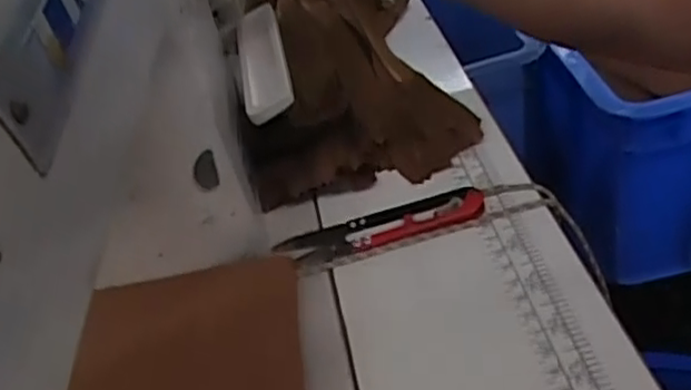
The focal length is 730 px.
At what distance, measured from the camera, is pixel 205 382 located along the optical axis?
1.000ft

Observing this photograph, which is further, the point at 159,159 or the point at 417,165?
the point at 417,165

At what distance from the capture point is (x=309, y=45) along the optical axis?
17.87 inches

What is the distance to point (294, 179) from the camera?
0.390 m

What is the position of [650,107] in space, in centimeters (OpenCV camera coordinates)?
(21.4, -6.1, 51.3)

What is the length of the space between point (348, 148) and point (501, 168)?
0.084 metres

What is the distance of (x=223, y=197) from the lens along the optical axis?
0.335 m

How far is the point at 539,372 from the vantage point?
0.294 m

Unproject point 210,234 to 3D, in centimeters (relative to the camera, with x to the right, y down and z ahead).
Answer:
(-6.2, 1.8, 33.8)

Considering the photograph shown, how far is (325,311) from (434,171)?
4.25 inches

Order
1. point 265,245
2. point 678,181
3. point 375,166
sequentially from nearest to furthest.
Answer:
point 265,245 → point 375,166 → point 678,181

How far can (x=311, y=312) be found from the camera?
336mm

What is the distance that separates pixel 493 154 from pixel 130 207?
0.198 metres

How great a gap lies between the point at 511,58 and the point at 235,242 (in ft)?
1.129

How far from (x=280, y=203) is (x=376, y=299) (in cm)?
8.8

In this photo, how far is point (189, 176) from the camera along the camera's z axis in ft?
1.045

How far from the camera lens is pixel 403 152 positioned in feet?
1.325

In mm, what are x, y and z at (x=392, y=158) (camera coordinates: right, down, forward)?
(26, -20, 405)

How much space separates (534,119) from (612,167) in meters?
0.073

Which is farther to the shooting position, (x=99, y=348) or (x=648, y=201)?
(x=648, y=201)

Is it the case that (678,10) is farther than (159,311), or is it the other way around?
(678,10)

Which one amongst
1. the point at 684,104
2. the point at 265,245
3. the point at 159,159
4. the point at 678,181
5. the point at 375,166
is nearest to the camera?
the point at 159,159

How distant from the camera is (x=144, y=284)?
1.108 ft
